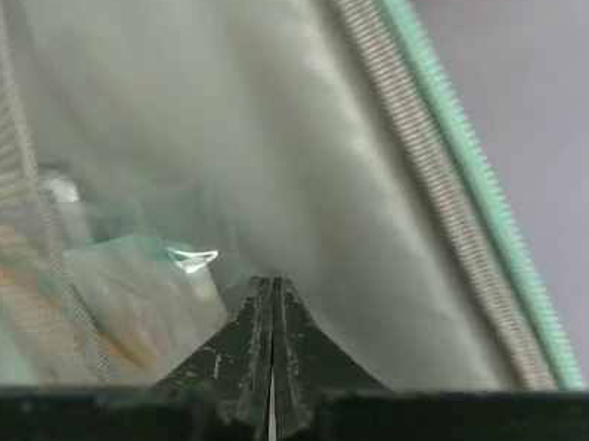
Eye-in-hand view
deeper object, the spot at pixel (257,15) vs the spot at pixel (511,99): the spot at pixel (511,99)
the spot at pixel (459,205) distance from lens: 4.1 in
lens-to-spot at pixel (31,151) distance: 6.5 in
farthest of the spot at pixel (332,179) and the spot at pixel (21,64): the spot at pixel (21,64)
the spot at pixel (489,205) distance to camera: 4.0 in
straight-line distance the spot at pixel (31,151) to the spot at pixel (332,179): 3.9 in
